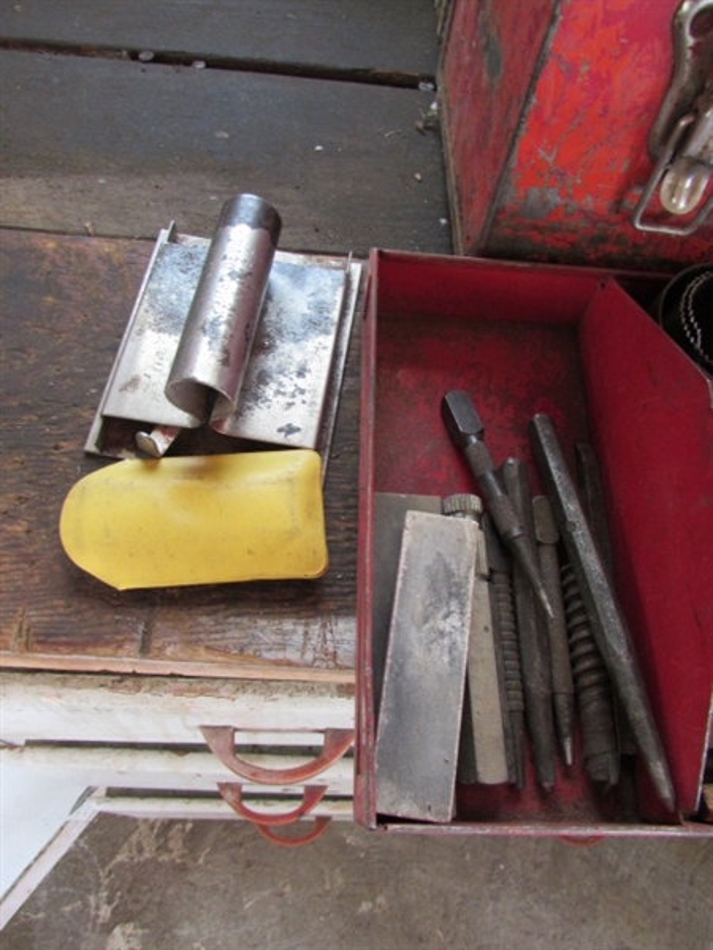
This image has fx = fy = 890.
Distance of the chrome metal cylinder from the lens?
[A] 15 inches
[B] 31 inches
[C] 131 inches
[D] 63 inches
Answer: A
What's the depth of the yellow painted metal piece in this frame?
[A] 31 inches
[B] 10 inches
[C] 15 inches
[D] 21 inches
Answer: C
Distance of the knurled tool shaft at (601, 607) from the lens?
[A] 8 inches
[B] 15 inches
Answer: B
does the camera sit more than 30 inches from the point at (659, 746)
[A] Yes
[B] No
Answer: B
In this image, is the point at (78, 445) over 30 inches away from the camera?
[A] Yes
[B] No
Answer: B
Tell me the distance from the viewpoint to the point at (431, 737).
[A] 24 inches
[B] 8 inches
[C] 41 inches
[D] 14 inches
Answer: D
